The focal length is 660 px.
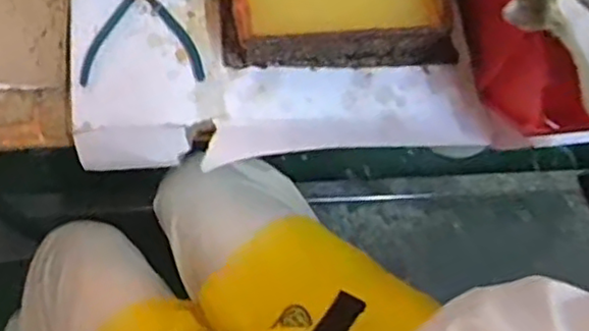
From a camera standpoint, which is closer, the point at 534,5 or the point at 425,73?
the point at 534,5

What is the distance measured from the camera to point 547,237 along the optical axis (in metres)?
1.531

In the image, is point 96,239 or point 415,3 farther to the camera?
point 96,239

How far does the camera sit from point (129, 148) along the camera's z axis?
0.661 meters

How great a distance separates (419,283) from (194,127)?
1.013 m

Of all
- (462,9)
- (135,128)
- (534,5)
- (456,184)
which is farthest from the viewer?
(456,184)

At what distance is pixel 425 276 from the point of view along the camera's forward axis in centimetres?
154.8

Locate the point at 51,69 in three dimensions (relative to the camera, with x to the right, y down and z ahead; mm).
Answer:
(-261, -102, 669)

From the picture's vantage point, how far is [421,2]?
0.652 metres

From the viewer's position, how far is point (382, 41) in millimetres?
648

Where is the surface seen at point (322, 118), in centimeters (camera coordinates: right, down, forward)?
(2.6, -4.8, 66.4)

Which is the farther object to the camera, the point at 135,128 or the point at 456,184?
the point at 456,184

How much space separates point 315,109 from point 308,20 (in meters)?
0.094

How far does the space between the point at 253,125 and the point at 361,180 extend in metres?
0.788

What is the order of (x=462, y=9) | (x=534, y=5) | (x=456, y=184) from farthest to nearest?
(x=456, y=184) → (x=462, y=9) → (x=534, y=5)

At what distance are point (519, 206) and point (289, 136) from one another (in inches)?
39.87

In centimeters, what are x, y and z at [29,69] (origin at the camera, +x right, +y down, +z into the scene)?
(-28.7, -10.3, 67.2)

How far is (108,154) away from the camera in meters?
0.658

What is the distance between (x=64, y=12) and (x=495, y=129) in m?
0.454

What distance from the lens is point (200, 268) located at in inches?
28.26

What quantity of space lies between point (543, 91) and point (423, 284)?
1.014m

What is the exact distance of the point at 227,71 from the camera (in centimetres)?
66.8

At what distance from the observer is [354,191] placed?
141.9 centimetres
